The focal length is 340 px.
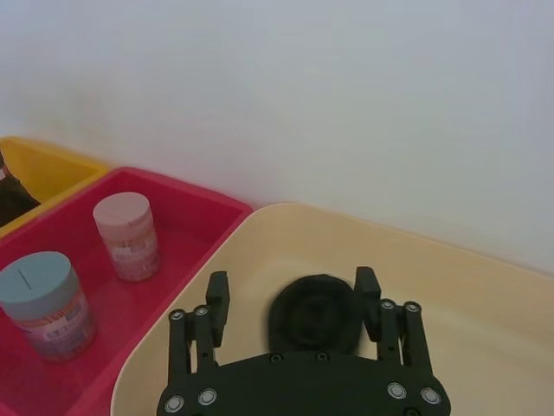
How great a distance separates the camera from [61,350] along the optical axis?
26.8cm

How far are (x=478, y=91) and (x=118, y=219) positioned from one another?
0.301 m

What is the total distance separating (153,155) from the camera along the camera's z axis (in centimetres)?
40.0

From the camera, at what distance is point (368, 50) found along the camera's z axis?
0.241m

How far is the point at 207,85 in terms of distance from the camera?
31.8 cm

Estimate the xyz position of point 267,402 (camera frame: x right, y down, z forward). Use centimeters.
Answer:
(-0.3, 5.7, 9.9)

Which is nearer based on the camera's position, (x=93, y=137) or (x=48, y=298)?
(x=48, y=298)

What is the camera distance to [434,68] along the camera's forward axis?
22.8 cm

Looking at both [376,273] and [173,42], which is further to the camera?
[376,273]

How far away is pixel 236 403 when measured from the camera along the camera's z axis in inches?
3.90

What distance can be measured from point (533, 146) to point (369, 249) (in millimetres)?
158

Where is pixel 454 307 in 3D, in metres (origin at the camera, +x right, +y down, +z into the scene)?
(0.168, 0.095, 0.322)

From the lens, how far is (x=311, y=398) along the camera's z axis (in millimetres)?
100

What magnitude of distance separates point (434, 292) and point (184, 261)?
0.257 m

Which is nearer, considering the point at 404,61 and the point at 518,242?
the point at 404,61

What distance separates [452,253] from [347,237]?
94 mm

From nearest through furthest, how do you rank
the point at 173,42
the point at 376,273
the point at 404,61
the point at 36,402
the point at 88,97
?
the point at 404,61
the point at 36,402
the point at 173,42
the point at 376,273
the point at 88,97

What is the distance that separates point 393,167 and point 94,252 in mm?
319

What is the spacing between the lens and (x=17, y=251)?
298 mm

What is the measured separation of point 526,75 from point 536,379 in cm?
24.7

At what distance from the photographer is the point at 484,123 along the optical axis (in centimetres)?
23.5

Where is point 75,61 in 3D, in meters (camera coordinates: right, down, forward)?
(-0.220, -0.158, 0.366)

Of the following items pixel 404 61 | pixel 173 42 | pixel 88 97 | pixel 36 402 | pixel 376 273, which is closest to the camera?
pixel 404 61
